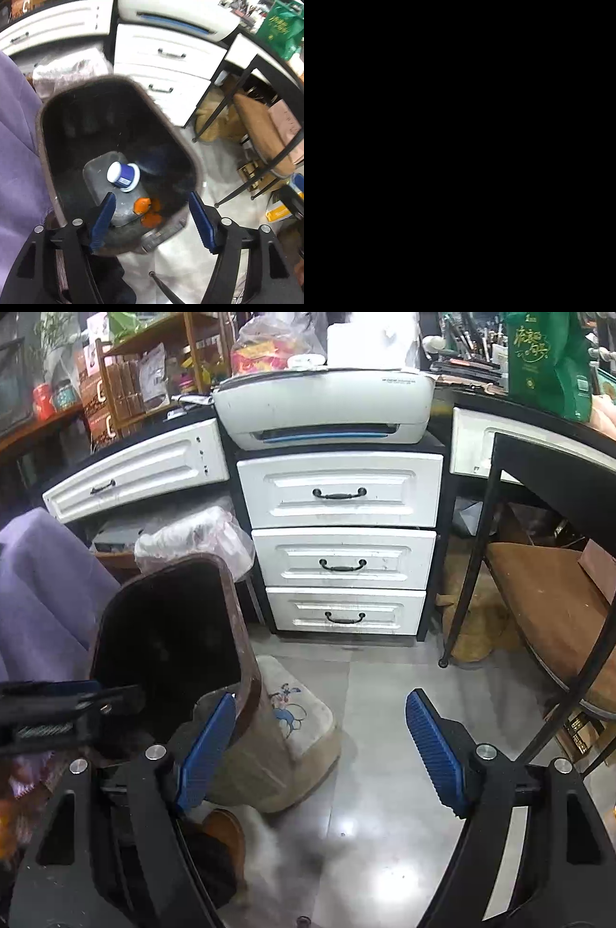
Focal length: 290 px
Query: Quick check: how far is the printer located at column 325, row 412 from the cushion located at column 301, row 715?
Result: 22.0 inches
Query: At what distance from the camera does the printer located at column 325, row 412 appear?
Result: About 16.4 inches from the camera.
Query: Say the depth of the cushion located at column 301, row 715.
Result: 21.1 inches.
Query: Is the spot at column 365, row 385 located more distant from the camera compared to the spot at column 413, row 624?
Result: No.
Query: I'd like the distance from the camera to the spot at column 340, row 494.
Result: Its depth is about 21.7 inches.
